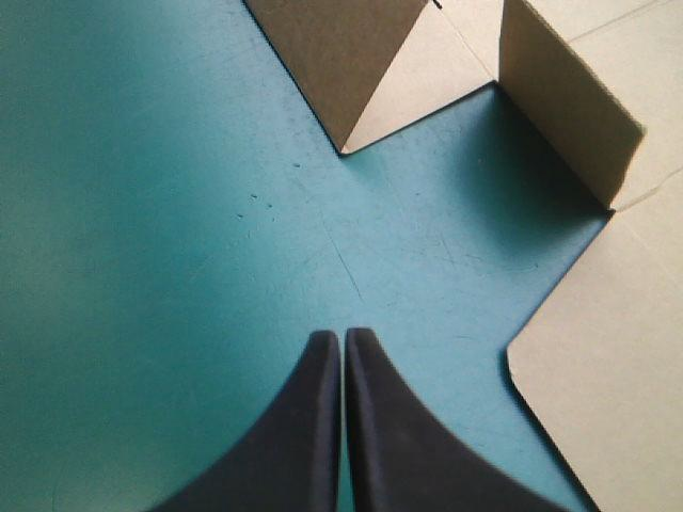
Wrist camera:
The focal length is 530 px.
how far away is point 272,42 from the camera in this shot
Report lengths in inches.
13.1 inches

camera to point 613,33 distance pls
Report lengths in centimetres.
32.1 centimetres

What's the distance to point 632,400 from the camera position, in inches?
9.9 inches

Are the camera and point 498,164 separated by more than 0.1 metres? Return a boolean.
True

